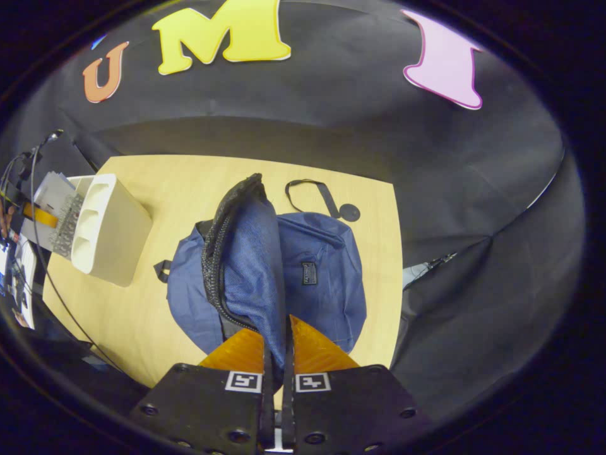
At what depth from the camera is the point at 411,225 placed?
680 mm

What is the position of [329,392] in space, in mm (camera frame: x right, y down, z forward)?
(13, 70, 55)

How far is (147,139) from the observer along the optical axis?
1.685 ft

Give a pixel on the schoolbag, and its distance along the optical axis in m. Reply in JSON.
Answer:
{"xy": [255, 265], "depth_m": 0.118}

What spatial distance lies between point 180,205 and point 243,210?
47.4cm

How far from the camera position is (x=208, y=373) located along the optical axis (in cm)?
6.0

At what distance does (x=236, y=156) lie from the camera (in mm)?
590

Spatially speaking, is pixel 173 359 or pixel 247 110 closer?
pixel 173 359

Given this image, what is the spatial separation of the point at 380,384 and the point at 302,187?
0.538 meters

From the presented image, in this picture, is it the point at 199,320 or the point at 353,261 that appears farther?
the point at 353,261

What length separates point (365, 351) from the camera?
35.2cm

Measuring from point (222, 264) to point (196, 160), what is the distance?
631 mm

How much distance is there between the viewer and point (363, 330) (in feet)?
1.239

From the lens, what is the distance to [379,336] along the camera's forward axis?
372 mm

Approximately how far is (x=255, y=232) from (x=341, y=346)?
335mm

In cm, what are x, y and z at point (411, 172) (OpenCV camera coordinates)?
(29.5, -17.4, 49.3)

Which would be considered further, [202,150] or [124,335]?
[202,150]

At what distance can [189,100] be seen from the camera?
377mm
